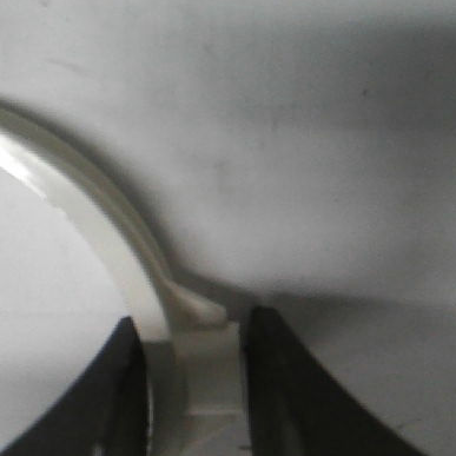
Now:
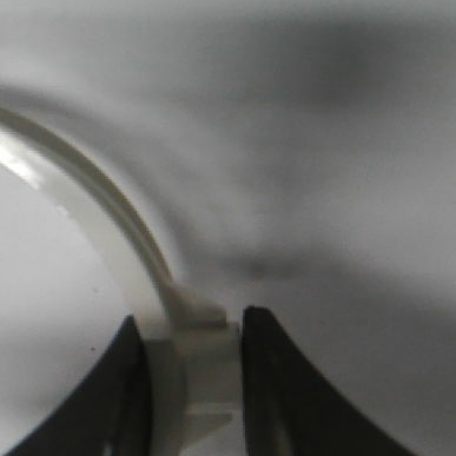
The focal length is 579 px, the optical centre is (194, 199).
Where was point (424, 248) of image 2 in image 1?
out of view
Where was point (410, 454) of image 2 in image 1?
on the gripper
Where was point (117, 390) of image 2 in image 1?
on the gripper
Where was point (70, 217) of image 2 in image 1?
moved
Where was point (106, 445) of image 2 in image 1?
on the gripper
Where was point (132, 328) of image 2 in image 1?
on the gripper
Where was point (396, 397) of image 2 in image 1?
out of view
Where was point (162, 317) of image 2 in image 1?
moved
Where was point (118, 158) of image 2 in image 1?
out of view
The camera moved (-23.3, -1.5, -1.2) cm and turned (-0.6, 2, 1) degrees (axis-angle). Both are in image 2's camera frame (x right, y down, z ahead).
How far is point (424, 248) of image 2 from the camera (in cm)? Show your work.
In image 1: out of view, so can't triangulate
Depth by eye ≈ 13.9 cm
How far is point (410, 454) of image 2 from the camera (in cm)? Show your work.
In image 1: it moves with the camera, so can't triangulate
Depth by eye ≈ 6.7 cm
